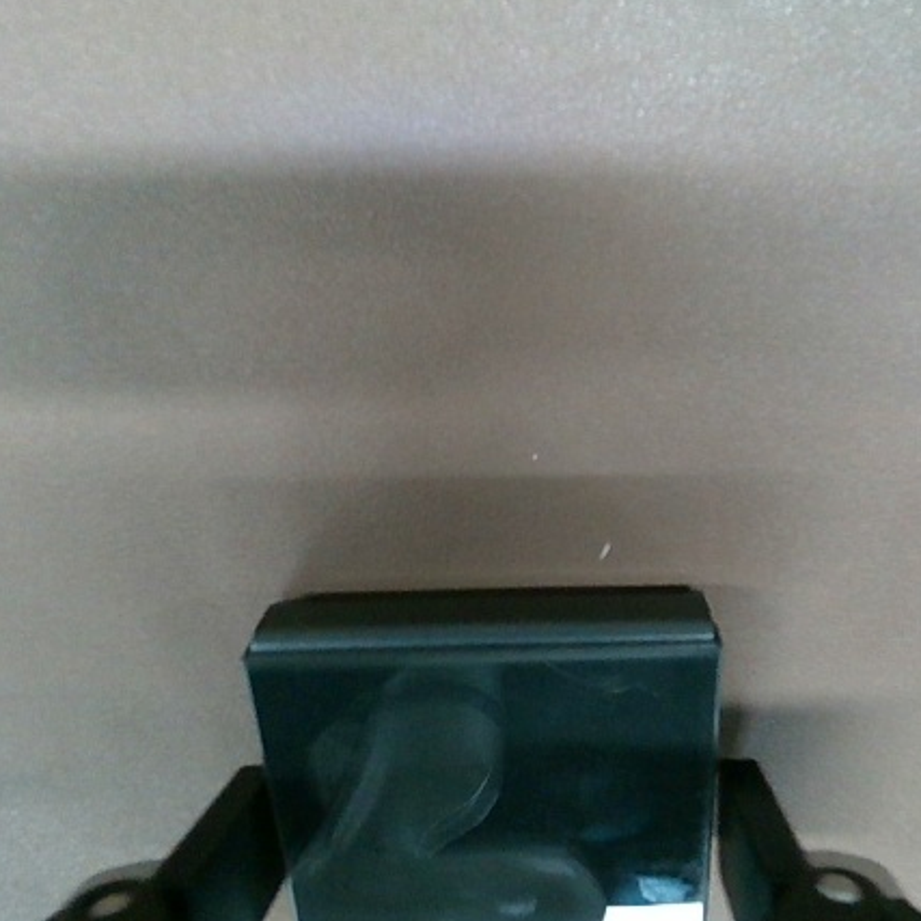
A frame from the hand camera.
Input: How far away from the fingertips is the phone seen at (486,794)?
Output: Distance from the claw tips to the phone seen at (486,794) is estimated at 0.035 metres.
